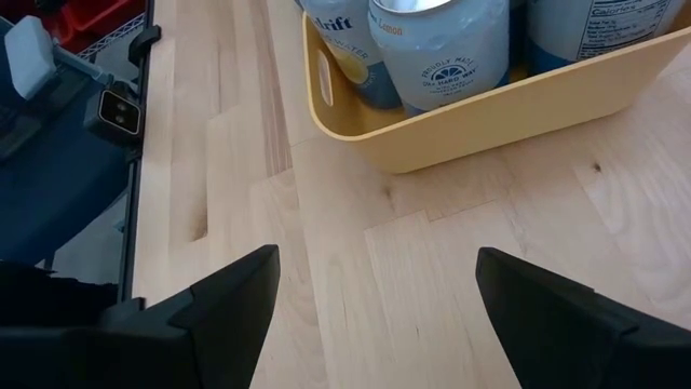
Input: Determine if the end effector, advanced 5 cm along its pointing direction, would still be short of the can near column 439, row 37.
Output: Yep
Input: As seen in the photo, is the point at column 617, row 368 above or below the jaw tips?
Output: Below
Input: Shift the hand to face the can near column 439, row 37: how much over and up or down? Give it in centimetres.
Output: 2.9 to the right / 6.7 up
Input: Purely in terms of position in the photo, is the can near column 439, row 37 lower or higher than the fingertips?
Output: Higher
